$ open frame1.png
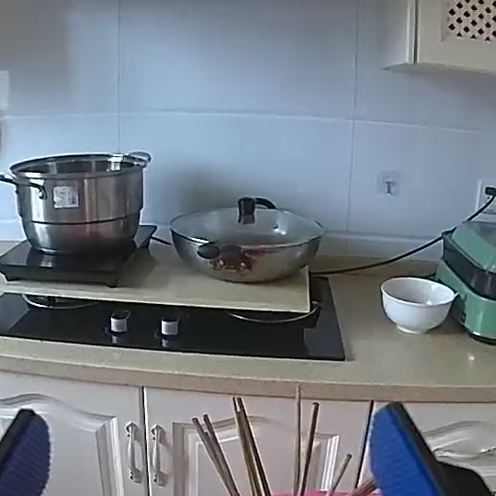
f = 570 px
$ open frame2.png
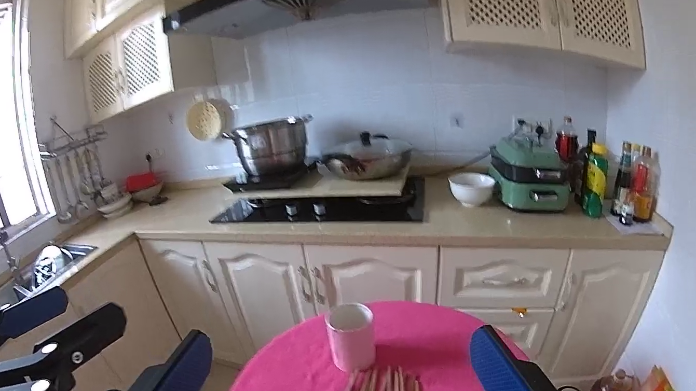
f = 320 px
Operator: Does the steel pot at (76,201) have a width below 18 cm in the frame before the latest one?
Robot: no
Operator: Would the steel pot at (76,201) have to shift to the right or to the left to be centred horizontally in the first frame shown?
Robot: right
